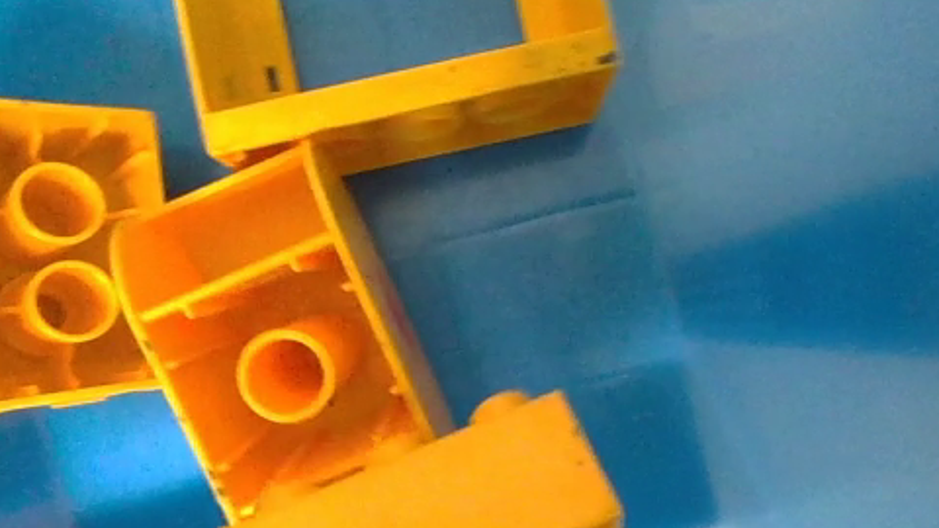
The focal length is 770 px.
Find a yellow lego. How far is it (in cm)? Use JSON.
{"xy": [28, 184], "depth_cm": 11.6}
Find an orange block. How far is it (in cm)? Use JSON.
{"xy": [493, 521], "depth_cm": 8.6}
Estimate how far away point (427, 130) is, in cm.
12.4
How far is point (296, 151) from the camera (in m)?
0.112
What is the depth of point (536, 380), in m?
0.150
